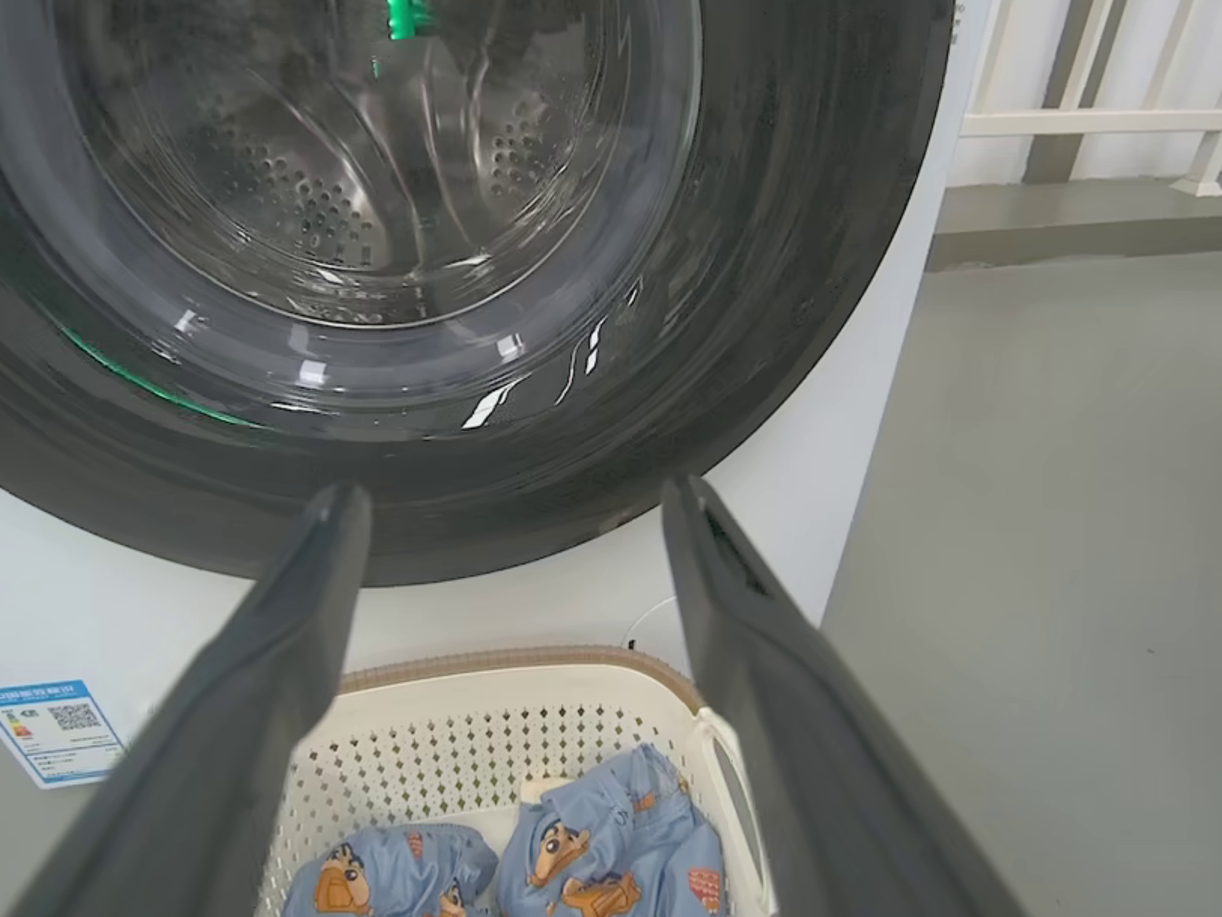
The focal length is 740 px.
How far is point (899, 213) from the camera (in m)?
0.321
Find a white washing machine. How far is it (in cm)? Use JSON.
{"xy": [214, 179], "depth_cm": 35.9}
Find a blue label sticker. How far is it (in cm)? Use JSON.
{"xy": [47, 714], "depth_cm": 45.6}
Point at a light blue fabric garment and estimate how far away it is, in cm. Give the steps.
Location: (401, 880)
Endpoints: (295, 877), (491, 877)
Size in pixels = 491 − 295 = 196 px
Physical size ≈ 11.5 cm
Depth = focal length × physical size / size in pixels = 740 × 11.5 / 196 = 43.4 cm
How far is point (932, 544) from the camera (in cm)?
70.9
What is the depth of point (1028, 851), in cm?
46.7
